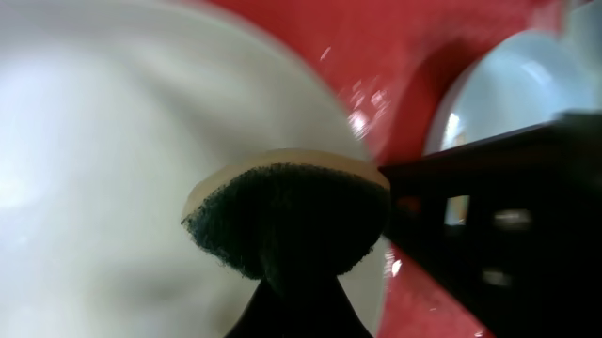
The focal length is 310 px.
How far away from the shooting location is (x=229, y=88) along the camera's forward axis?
0.115 meters

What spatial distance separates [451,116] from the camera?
172 millimetres

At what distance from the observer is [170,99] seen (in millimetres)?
105

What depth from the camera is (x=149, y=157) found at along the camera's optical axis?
10.4cm

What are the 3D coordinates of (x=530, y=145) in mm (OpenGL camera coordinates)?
(63, 7, -83)

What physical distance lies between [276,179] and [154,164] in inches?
2.11

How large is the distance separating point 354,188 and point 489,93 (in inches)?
6.78

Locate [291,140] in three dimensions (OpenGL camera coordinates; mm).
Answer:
(-4, 12, -131)

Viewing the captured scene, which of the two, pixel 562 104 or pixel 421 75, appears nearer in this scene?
pixel 421 75

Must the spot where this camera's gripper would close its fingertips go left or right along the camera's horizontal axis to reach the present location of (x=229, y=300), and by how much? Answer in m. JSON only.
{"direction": "left", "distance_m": 0.027}

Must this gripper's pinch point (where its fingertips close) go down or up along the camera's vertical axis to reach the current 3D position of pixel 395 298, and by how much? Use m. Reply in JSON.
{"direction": "down", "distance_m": 0.040}

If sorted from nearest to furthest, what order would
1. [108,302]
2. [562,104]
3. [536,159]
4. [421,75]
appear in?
[536,159], [108,302], [421,75], [562,104]

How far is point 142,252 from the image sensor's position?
0.105 meters

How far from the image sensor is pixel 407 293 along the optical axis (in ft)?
0.587

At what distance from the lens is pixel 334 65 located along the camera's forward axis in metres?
0.140

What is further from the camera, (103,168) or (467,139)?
(467,139)

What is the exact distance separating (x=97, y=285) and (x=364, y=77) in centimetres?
13.8

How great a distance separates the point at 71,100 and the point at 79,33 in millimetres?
21

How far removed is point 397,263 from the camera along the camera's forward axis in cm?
17.2

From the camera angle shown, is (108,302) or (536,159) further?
(108,302)

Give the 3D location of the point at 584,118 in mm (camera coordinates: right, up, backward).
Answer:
(87, 16, -93)

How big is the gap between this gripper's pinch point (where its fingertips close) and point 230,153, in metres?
0.053

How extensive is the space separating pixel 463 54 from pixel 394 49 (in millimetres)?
62

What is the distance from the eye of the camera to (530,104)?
224mm

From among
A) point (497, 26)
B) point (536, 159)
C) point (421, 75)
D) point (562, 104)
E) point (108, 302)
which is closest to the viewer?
point (536, 159)

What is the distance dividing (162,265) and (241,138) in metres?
0.054

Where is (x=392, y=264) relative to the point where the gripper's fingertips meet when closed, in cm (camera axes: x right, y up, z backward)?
(5.2, -1.9, -7.5)
